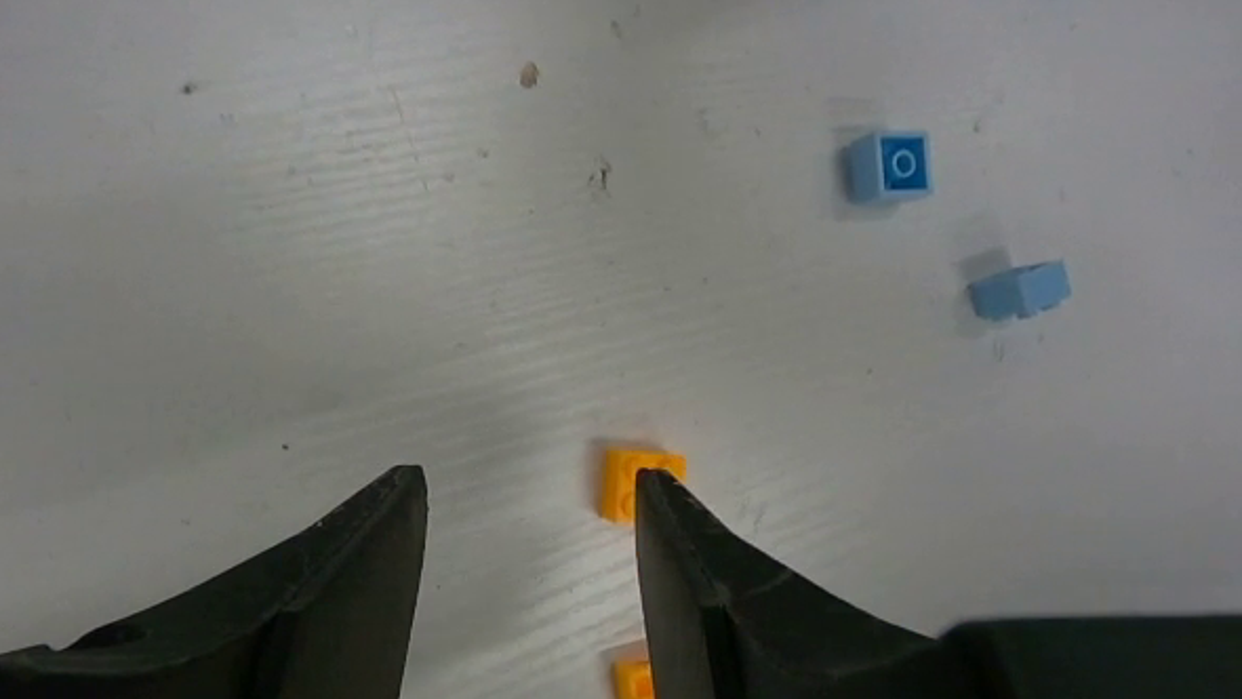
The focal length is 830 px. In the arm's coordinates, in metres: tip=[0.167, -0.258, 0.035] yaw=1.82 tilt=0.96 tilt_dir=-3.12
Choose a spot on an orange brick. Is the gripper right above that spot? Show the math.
Orange brick: pixel (617, 497)
Spot straight below the gripper: (502, 475)
Gap right in the picture ~ 0.024 m
Gap up in the picture ~ -0.005 m
Picture right, in the arm's axes = (cos(yaw), sin(yaw)) = (cos(1.82), sin(1.82)) = (-0.247, 0.969)
Picture up, in the arm's axes = (-sin(yaw), cos(yaw)) = (-0.969, -0.247)
Move = gap right * picture right + gap up * picture up = 0.024 * (-0.247, 0.969) + (-0.005) * (-0.969, -0.247) = (-0.001, 0.024) m
Target = tip + move = (0.167, -0.258) + (-0.001, 0.024) = (0.166, -0.234) m
Length of the move = sqrt((-0.001)**2 + 0.024**2) = 0.024 m
Lined up (within 0.02 m)? 0.024 >= 0.02, so no
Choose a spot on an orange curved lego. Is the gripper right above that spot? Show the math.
Orange curved lego: pixel (632, 672)
Spot straight below the gripper: (502, 475)
Gap right in the picture ~ 0.028 m
Gap up in the picture ~ -0.044 m
Picture right, in the arm's axes = (cos(yaw), sin(yaw)) = (cos(1.82), sin(1.82)) = (-0.247, 0.969)
Picture up, in the arm's axes = (-sin(yaw), cos(yaw)) = (-0.969, -0.247)
Move = gap right * picture right + gap up * picture up = 0.028 * (-0.247, 0.969) + (-0.044) * (-0.969, -0.247) = (0.036, 0.038) m
Target = tip + move = (0.167, -0.258) + (0.036, 0.038) = (0.203, -0.220) m
Length of the move = sqrt(0.036**2 + 0.038**2) = 0.052 m
Lined up (within 0.02 m)? 0.052 >= 0.02, so no
